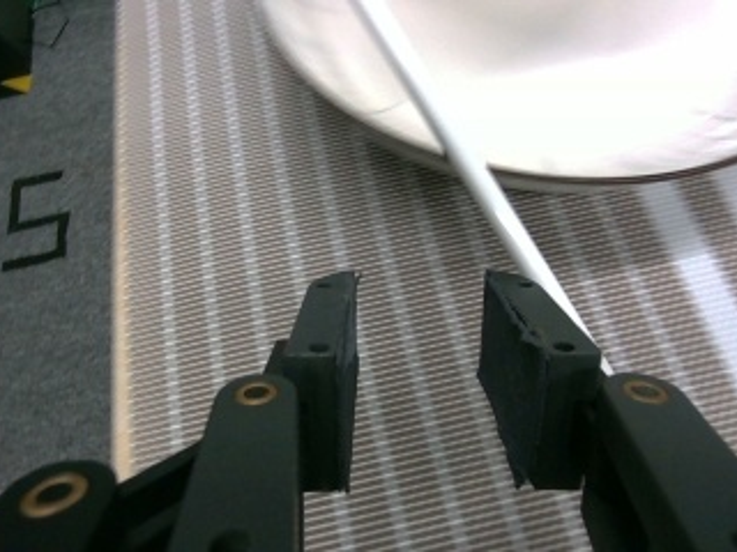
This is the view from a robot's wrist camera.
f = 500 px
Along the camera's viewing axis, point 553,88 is 15.5 cm out.
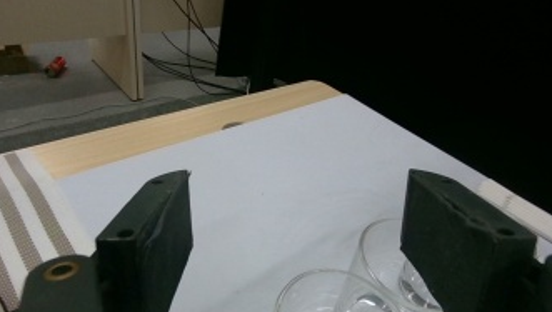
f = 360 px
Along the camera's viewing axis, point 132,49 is 164.7 cm out.
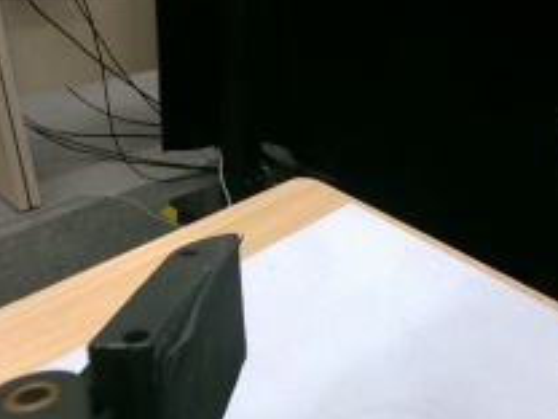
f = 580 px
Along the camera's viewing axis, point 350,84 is 139.7 cm out.
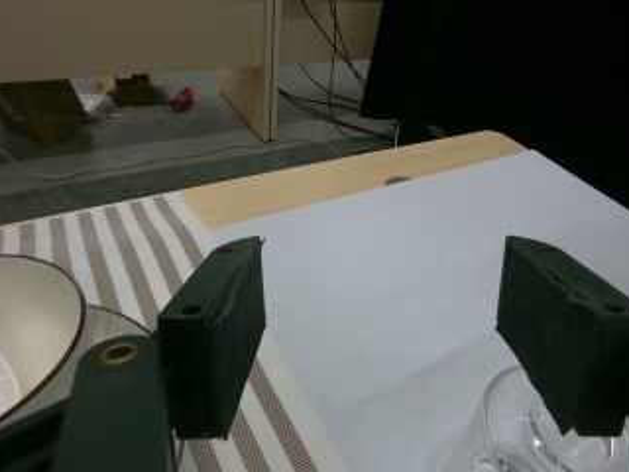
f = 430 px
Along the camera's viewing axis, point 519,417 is 23.3 cm out.
